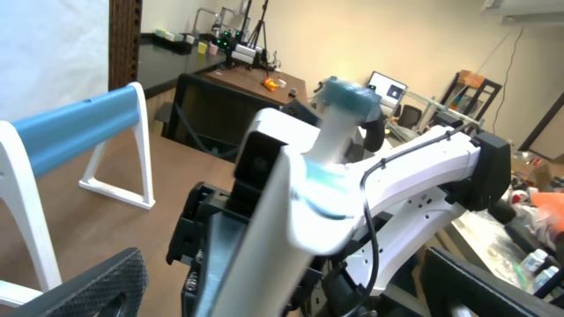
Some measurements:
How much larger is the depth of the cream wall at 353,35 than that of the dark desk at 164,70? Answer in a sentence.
Along the optical axis, the cream wall at 353,35 is offset behind the dark desk at 164,70 by 230.2 centimeters.
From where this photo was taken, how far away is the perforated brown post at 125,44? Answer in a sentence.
The range from the camera to the perforated brown post at 125,44 is 102.5 centimeters.
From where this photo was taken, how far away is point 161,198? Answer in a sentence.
The depth of point 161,198 is 73.3 centimeters.
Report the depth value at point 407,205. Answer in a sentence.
The estimated depth of point 407,205 from the camera is 43.5 centimeters.
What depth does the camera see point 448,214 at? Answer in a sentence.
In camera coordinates, point 448,214 has a depth of 40.2 centimeters.
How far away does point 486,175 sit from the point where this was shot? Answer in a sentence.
Along the camera's viewing axis, point 486,175 is 36.0 centimeters out.
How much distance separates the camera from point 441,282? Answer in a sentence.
The depth of point 441,282 is 8.0 centimeters.
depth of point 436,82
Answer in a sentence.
The camera is separated from point 436,82 by 418.4 centimeters.
